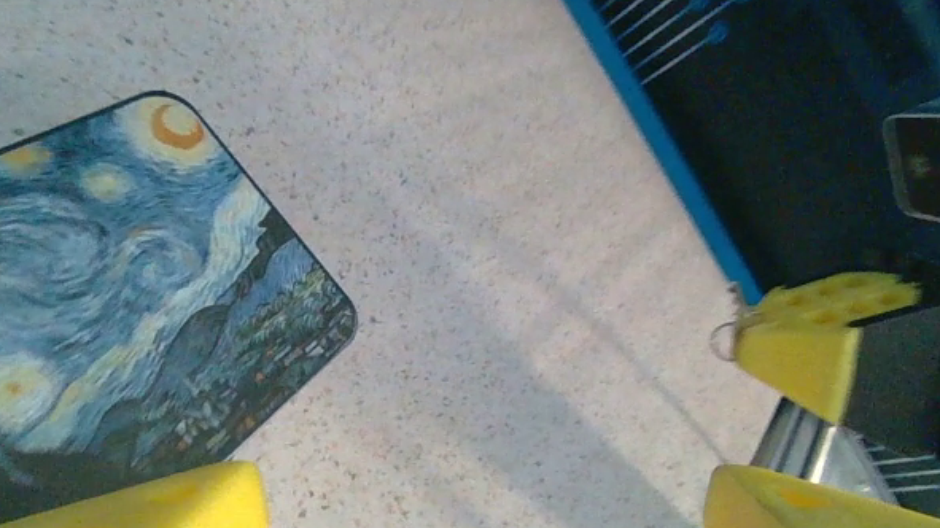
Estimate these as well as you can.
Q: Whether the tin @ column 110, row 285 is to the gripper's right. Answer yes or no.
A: No
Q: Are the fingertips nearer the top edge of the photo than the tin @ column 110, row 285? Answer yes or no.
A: No
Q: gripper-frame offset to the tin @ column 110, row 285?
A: 0.129 meters to the left / 0.028 meters down / 0.115 meters forward
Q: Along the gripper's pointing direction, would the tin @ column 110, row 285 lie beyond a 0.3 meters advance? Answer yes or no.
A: No
